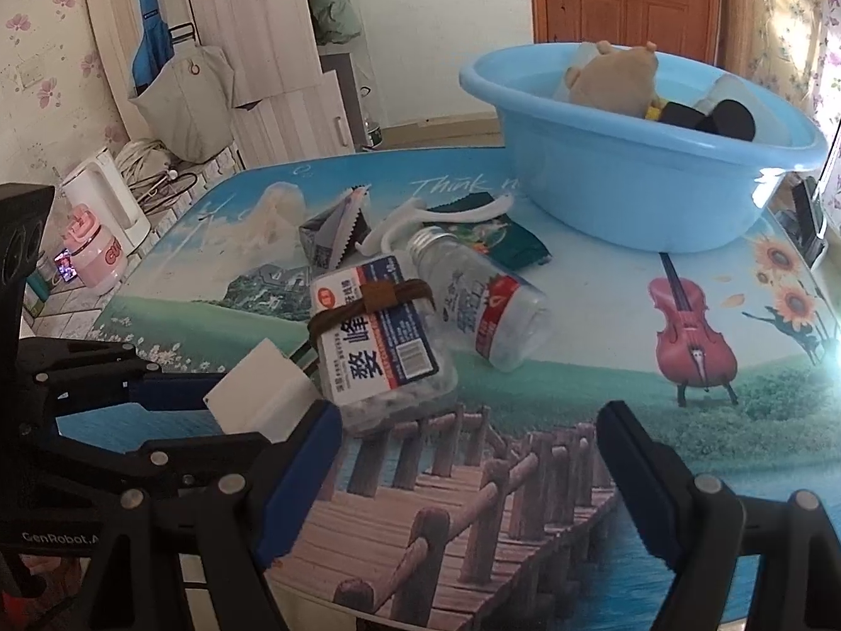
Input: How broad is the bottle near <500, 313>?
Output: A grasp on the bottle near <500, 313> requires a jaw opening of about 3.3 centimetres.
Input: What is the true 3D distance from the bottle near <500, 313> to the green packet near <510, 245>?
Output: A string stretched from the bottle near <500, 313> to the green packet near <510, 245> would measure 7.6 centimetres.
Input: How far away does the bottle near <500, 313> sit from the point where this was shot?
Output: The distance between the camera and the bottle near <500, 313> comes out to 15.2 centimetres.
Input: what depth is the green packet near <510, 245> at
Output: The distance from the camera to the green packet near <510, 245> is 21.8 centimetres.
